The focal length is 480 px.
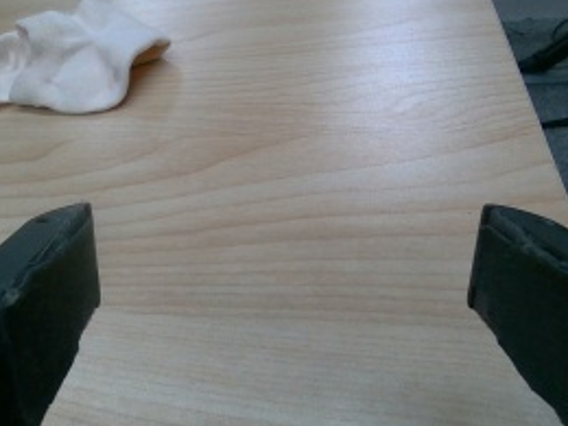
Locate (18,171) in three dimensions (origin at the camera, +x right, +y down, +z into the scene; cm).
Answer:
(-11.9, -1.9, 20.3)

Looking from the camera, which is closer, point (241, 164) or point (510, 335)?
point (510, 335)

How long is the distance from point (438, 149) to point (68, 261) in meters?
0.144

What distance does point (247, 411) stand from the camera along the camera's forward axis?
12.4cm

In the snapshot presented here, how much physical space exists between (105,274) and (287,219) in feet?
0.214

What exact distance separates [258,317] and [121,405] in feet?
0.148

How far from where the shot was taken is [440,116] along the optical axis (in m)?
0.195

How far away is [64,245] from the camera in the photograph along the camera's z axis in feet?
0.251

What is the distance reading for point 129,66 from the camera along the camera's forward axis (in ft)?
0.770

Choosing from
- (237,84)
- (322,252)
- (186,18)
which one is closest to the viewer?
(322,252)

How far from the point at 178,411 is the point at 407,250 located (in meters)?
0.083

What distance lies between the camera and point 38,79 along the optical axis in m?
0.236

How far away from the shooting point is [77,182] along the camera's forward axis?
194 mm

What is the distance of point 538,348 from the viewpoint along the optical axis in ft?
0.257

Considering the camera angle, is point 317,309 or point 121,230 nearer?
point 317,309

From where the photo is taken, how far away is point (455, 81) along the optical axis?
0.210m

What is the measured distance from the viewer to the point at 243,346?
13.7 centimetres

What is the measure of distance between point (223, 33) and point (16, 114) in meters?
0.121

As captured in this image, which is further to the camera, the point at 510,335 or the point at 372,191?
the point at 372,191

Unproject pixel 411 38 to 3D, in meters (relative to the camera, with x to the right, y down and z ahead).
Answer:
(0.063, -0.087, 0.239)

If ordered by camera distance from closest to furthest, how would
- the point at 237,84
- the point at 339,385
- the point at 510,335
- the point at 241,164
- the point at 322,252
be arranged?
the point at 510,335
the point at 339,385
the point at 322,252
the point at 241,164
the point at 237,84

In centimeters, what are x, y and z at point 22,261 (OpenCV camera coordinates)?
(-4.0, 0.7, 6.9)
